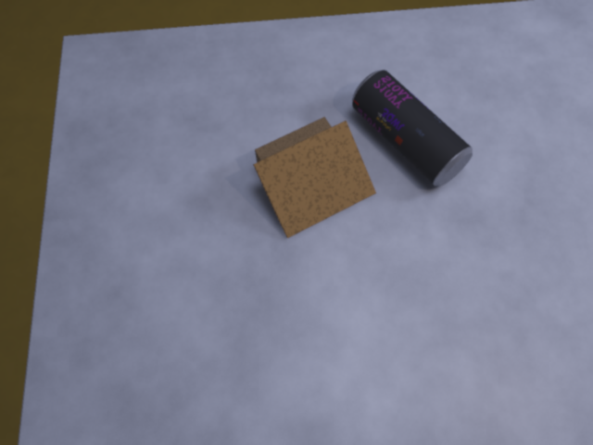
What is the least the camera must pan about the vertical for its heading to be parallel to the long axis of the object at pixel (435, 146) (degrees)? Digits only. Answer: 37
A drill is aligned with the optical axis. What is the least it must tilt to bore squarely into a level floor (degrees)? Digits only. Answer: 24
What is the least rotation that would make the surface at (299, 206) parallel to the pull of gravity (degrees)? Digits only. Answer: 56
